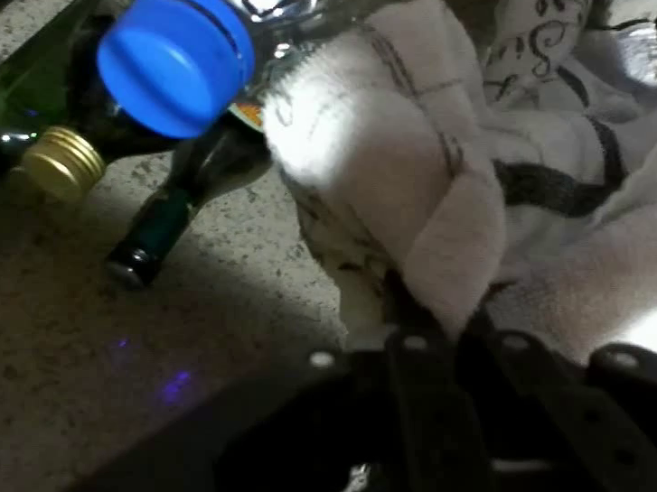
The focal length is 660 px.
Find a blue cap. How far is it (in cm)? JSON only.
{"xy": [176, 57], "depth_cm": 18.4}
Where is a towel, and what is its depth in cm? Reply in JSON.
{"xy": [399, 131], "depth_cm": 15.2}
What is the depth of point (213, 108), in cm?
19.7
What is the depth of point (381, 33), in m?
0.16
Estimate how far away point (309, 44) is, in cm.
21.0
